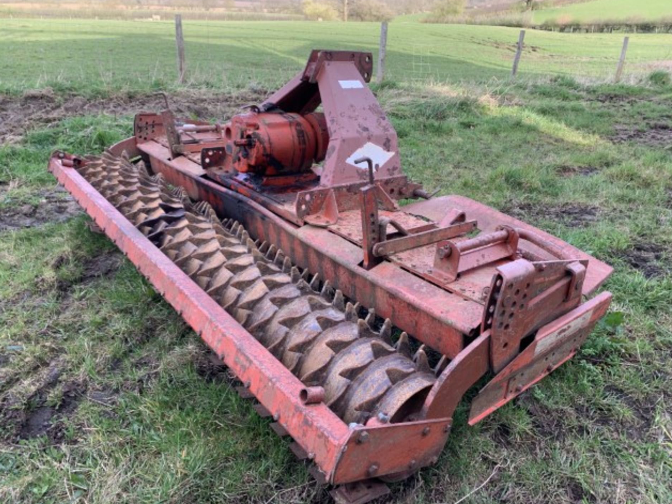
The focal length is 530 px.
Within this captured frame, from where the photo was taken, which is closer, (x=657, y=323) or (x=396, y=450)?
(x=396, y=450)

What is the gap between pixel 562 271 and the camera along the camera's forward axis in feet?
8.16

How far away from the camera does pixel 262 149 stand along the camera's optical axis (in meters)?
3.67

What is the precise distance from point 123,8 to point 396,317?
5476 centimetres

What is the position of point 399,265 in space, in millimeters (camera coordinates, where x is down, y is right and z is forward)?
(72, 331, 2780)

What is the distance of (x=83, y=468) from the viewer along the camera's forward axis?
7.71 ft

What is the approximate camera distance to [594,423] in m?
2.72

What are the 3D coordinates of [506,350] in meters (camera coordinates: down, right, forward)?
(0.42, 0.73, 2.28)

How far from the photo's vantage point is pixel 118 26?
110 feet

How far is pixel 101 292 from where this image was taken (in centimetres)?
381

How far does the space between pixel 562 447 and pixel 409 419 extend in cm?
95

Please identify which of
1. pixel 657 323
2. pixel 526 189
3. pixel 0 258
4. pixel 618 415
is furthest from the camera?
pixel 526 189

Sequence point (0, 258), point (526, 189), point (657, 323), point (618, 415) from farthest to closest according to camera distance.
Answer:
point (526, 189), point (0, 258), point (657, 323), point (618, 415)

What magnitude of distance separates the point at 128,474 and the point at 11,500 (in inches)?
17.9

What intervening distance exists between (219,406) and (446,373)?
4.08 feet

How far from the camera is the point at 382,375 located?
2.14 m

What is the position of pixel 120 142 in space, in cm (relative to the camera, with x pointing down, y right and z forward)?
(-108, -212, 523)

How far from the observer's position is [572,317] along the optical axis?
257 cm

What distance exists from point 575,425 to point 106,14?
49.6m

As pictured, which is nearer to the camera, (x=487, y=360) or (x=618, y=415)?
(x=487, y=360)

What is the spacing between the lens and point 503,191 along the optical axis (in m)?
6.07

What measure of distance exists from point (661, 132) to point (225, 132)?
8.71 metres
